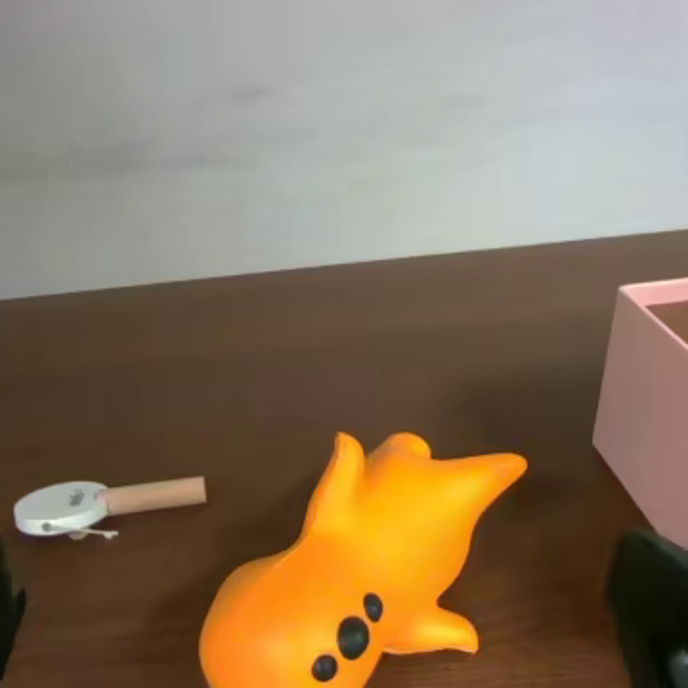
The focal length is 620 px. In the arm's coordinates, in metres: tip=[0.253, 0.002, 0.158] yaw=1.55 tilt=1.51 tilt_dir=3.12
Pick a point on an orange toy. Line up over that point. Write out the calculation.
Orange toy: at (323, 604)
Spot straight below the gripper: below the picture
Gap right in the picture ~ -0.008 m
Gap up in the picture ~ 0.075 m
Picture right, in the arm's axes = (cos(yaw), sin(yaw)) = (cos(1.55), sin(1.55)) = (0.021, 1.000)
Picture up, in the arm's axes = (-sin(yaw), cos(yaw)) = (-1.000, 0.021)
Move = gap right * picture right + gap up * picture up = -0.008 * (0.021, 1.000) + 0.075 * (-1.000, 0.021) = (-0.075, -0.006) m
New position = tip + move = (0.253, 0.002) + (-0.075, -0.006) = (0.178, -0.004) m
Length of the move = sqrt((-0.075)**2 + (-0.006)**2) = 0.075 m
Already lined up (within 0.02 m)? 0.075 >= 0.02, so no
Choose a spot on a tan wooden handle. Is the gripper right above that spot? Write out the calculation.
Tan wooden handle: at (171, 494)
Spot straight below the gripper: below the picture
Gap right in the picture ~ -0.095 m
Gap up in the picture ~ 0.189 m
Picture right, in the arm's axes = (cos(yaw), sin(yaw)) = (cos(1.55), sin(1.55)) = (0.021, 1.000)
Picture up, in the arm's axes = (-sin(yaw), cos(yaw)) = (-1.000, 0.021)
Move = gap right * picture right + gap up * picture up = -0.095 * (0.021, 1.000) + 0.189 * (-1.000, 0.021) = (-0.191, -0.091) m
New position = tip + move = (0.253, 0.002) + (-0.191, -0.091) = (0.062, -0.089) m
Length of the move = sqrt((-0.191)**2 + (-0.091)**2) = 0.212 m
Lined up (within 0.02 m)? 0.212 >= 0.02, so no
